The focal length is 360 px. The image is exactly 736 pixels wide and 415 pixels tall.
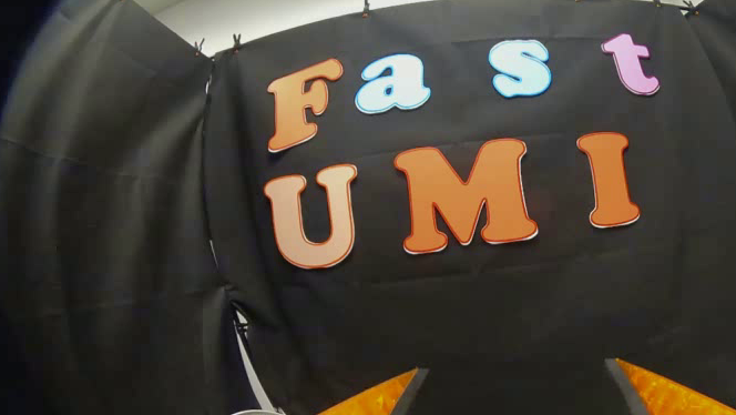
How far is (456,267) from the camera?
1049 millimetres

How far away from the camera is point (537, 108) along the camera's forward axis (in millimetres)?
1032

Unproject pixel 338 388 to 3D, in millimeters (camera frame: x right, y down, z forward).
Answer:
(-174, 755, 1224)

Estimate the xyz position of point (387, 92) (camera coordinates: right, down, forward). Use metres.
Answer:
(0.041, -0.441, 1.190)

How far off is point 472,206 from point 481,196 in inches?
1.72

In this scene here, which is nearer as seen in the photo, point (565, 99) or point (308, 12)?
point (565, 99)

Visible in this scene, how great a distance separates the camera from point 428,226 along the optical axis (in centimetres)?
107.6

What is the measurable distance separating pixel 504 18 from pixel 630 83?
0.553 metres

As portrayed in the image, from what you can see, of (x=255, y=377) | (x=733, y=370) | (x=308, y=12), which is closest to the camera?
(x=733, y=370)

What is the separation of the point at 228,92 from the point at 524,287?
1.439 metres

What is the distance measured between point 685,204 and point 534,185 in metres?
0.546

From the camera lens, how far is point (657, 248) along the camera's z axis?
85.9cm

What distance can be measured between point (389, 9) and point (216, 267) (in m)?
1.308

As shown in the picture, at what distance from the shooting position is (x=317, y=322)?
1.219 meters

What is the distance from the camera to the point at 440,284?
106.4cm

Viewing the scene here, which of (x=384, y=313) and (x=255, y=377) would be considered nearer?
(x=384, y=313)

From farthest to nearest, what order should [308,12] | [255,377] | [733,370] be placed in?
1. [308,12]
2. [255,377]
3. [733,370]

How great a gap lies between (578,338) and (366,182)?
88.0 centimetres

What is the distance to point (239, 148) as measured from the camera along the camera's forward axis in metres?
1.366

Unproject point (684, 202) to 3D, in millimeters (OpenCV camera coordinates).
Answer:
(1011, -34, 853)

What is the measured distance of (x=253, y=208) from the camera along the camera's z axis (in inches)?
52.49

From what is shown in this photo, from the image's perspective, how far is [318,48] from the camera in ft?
4.389

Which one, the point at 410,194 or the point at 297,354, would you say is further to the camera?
the point at 297,354
